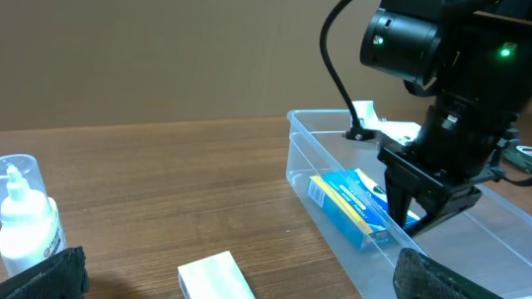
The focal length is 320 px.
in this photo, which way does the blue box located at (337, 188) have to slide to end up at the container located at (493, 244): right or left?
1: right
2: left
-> 1
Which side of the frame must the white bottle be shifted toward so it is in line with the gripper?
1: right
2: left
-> 1
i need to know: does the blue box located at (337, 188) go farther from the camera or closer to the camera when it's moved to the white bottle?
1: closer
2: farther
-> 1
